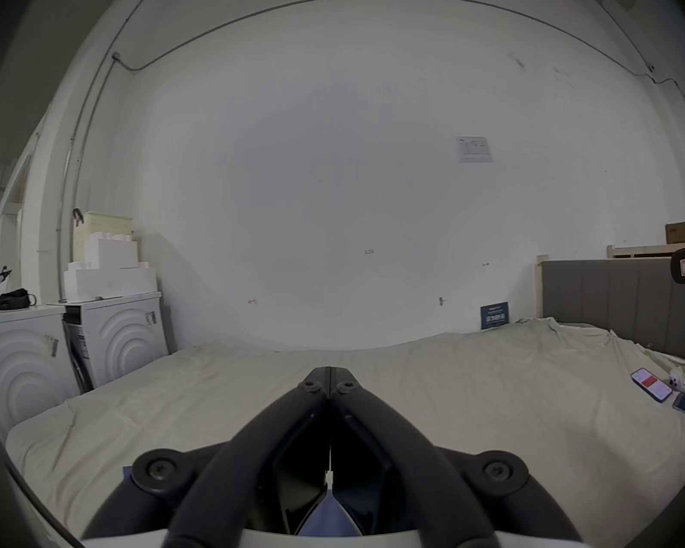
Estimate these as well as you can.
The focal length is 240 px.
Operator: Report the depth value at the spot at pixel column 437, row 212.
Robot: ~1147 mm
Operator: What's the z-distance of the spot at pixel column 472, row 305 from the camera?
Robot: ~1145 mm
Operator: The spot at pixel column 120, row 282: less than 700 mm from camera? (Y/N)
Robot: N
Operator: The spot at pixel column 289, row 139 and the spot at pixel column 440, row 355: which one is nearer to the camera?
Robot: the spot at pixel column 440, row 355
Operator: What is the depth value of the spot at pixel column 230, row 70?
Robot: ~1194 mm
